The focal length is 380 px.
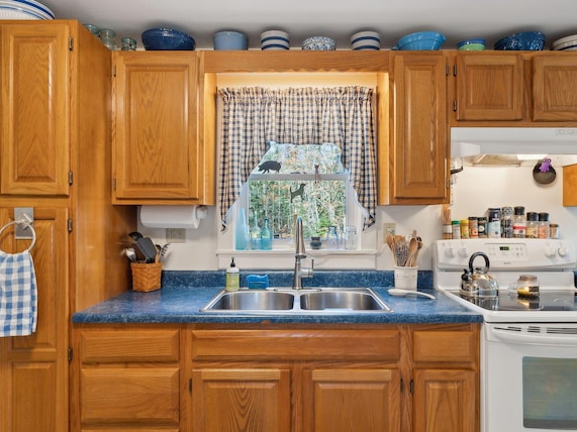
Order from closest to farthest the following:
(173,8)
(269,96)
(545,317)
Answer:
(545,317) → (173,8) → (269,96)

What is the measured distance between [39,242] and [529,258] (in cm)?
248

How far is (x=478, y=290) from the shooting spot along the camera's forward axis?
1882 mm

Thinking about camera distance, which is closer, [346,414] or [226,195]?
[346,414]

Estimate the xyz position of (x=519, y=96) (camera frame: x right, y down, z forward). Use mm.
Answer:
(1193, -617, 1908)

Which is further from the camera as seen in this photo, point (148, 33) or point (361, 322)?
point (148, 33)

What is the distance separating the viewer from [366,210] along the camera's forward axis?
2.19 m

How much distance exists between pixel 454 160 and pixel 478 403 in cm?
123

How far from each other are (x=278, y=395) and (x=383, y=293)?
2.66ft

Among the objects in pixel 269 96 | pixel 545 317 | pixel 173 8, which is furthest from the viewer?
pixel 269 96

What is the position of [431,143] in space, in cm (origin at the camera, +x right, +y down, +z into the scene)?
(74, -37, 193)

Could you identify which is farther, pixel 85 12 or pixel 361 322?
pixel 85 12

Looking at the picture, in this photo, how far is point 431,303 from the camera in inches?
71.2

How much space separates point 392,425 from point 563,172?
71.4 inches

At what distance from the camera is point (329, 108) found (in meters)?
2.20

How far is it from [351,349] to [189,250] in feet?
3.89

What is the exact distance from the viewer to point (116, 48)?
7.20ft

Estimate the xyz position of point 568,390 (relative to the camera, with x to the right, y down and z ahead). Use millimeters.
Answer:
(1175, 732, 1549)

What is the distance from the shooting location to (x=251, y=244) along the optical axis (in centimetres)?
235

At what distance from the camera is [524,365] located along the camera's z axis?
1.56 metres

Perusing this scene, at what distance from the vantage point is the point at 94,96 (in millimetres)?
1828

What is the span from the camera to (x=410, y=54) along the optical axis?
1936 millimetres

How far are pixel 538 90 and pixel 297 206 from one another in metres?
1.44
